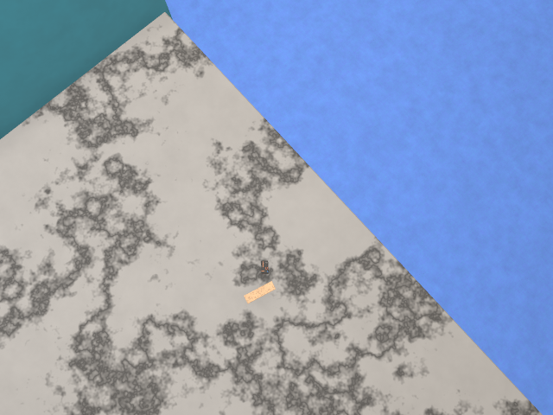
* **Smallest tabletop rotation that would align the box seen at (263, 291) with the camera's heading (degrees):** 62
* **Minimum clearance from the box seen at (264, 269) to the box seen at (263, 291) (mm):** 16
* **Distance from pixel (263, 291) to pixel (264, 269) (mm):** 62
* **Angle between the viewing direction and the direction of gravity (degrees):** 10
